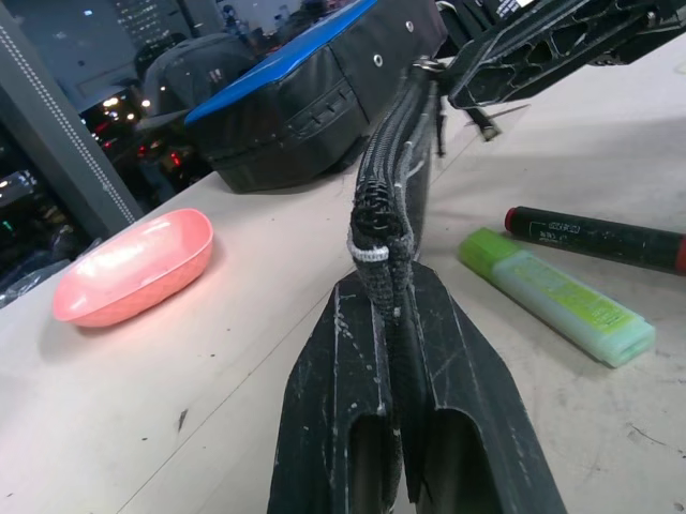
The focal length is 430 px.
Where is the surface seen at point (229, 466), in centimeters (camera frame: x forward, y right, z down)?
(20.1, -5.4, 9.8)

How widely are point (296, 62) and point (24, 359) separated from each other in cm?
35.9

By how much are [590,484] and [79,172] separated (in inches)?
32.54

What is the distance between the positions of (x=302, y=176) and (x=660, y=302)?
1.058ft

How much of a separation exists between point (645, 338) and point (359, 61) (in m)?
0.38

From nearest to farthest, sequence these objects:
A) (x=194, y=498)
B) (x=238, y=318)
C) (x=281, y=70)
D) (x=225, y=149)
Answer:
1. (x=194, y=498)
2. (x=238, y=318)
3. (x=281, y=70)
4. (x=225, y=149)

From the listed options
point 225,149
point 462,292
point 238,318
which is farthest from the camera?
point 225,149

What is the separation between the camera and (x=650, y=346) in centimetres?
17.6

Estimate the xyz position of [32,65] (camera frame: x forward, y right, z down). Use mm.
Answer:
(666, -493, -311)

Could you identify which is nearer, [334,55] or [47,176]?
[334,55]

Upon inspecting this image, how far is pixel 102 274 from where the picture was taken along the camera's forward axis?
39.5 cm

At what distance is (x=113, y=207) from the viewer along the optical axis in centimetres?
75.6

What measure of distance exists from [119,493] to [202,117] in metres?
0.36

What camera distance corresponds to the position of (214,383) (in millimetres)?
253

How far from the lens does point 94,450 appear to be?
0.24 meters

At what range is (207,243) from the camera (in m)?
0.36

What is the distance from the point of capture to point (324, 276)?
30.7 cm

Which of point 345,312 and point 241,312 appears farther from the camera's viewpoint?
point 241,312

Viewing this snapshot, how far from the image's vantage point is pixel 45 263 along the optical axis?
31.63 inches

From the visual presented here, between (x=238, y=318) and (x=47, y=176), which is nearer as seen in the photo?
(x=238, y=318)

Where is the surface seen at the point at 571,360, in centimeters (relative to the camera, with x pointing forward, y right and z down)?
(18.4, 9.9, 4.3)

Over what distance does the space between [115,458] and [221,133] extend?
32.4cm

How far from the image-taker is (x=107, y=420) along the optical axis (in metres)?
0.26
